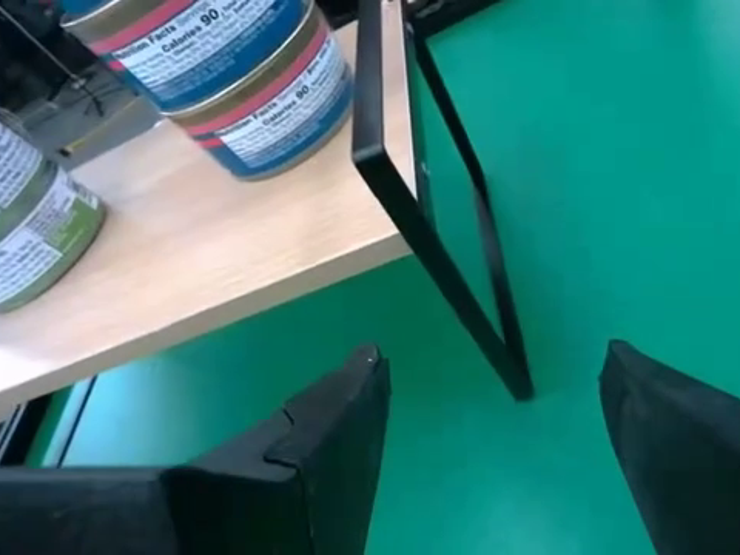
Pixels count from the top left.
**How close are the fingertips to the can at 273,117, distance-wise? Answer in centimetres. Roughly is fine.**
16 centimetres.

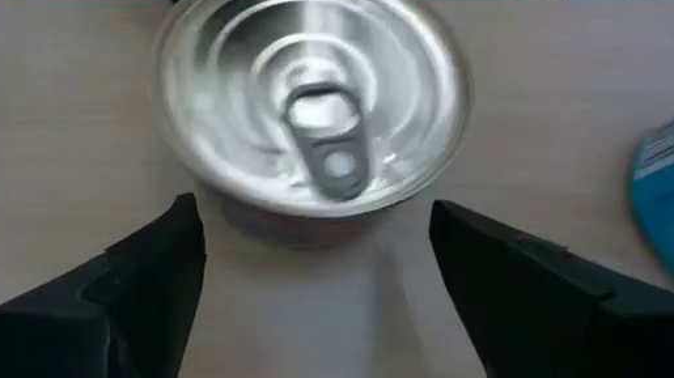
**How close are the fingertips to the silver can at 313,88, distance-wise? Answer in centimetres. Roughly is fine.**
3 centimetres.

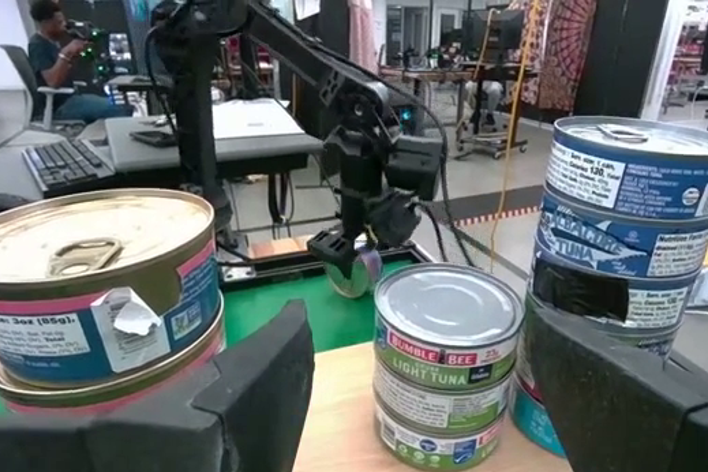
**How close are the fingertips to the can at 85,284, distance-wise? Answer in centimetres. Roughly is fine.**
10 centimetres.

